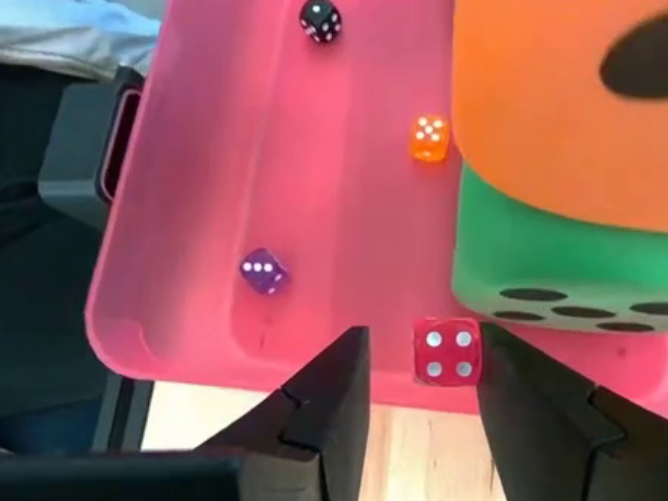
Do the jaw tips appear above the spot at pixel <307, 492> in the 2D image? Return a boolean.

True.

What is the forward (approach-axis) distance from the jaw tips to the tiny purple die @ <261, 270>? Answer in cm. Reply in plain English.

The fingertips would draw even with the tiny purple die @ <261, 270> after a forward move of 8.0cm.

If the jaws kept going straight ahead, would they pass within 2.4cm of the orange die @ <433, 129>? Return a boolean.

false

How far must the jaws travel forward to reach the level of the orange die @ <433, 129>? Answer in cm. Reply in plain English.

The forward distance from the fingertips along the tool axis to the orange die @ <433, 129> is 10.6cm.

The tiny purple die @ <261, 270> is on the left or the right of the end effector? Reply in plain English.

For alignment with the tiny purple die @ <261, 270>, the direction of travel is left.

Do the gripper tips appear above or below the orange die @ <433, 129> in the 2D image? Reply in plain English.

In the 2D image, the gripper tips are below the orange die @ <433, 129>.

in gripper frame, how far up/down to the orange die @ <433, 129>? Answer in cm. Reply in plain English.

In the gripper frame, the vertical correction needed to align with the orange die @ <433, 129> is 3.9cm up.

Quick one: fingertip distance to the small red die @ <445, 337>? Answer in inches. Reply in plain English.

The small red die @ <445, 337> lies roughly 0.3in from the fingertips.

